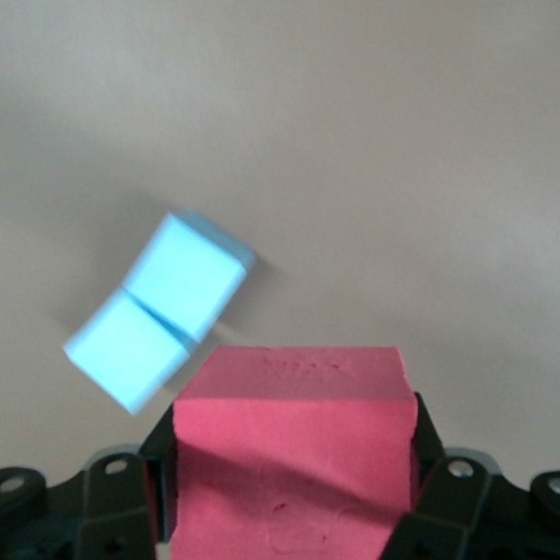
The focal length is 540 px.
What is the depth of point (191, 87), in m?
0.402
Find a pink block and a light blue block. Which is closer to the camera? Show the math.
Pink block: pixel (296, 435), depth ≈ 13.1 cm
Light blue block: pixel (123, 347), depth ≈ 36.5 cm
Comparison: 13.1 < 36.5
Closer to the camera: pink block
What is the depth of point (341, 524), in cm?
13.1
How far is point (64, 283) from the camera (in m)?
0.417
